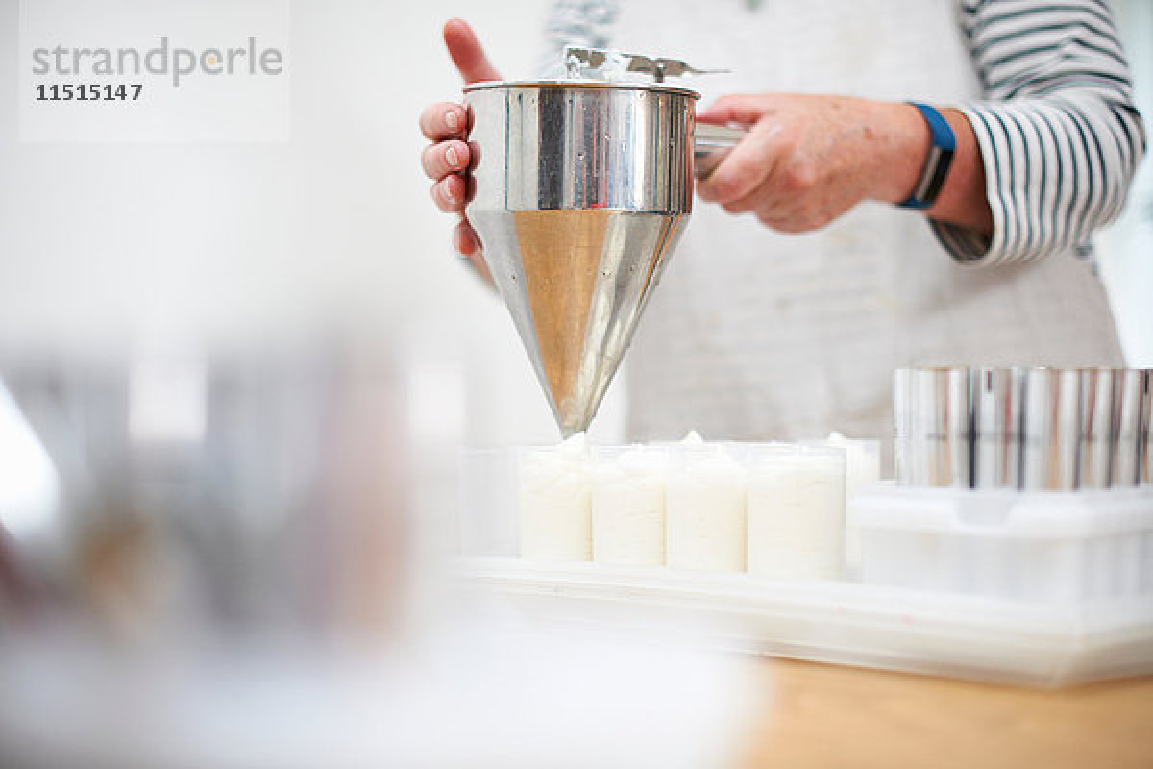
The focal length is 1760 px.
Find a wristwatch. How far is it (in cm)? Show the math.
Pixel: (932, 160)
Endpoints: (925, 206), (940, 114)
Span in pixels = √((940 - 925)² + (206 - 114)²) = 93 px
Real span ≈ 6.5 cm
Distance = focal length × real span / span in pixels = 1760 × 6.5 / 93 = 123.0 cm
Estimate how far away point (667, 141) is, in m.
0.892
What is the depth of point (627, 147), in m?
0.877
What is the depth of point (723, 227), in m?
1.494
